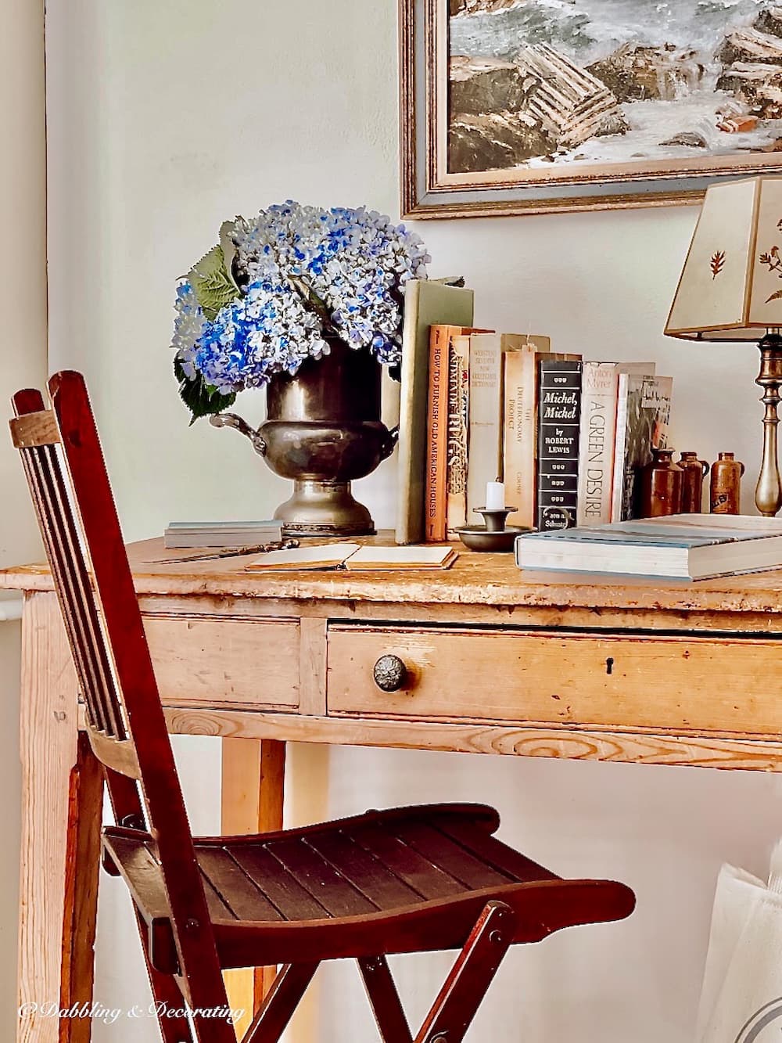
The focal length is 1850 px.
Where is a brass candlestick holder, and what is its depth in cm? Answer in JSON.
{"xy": [491, 531], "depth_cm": 211.8}
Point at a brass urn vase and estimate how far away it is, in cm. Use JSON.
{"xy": [324, 439], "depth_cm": 224.1}
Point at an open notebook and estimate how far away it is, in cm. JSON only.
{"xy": [356, 558], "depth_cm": 202.5}
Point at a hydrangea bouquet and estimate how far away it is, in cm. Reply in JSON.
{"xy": [290, 297], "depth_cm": 217.6}
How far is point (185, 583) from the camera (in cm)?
197.5
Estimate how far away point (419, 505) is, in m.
2.225
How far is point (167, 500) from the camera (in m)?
2.688
